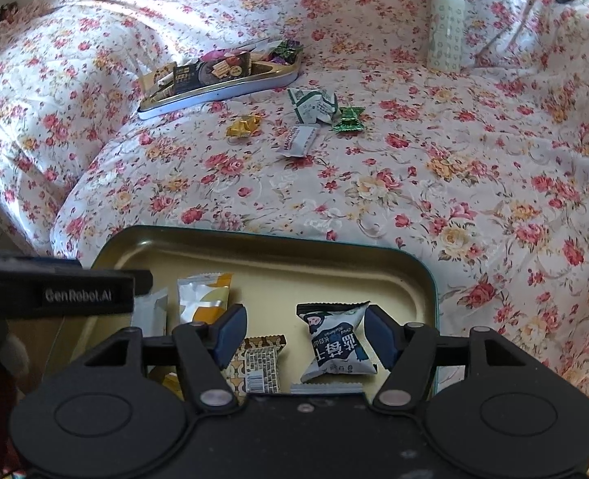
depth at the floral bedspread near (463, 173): 26 centimetres.
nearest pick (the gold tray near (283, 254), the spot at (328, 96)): The gold tray near (283, 254).
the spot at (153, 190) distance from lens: 33 centimetres.
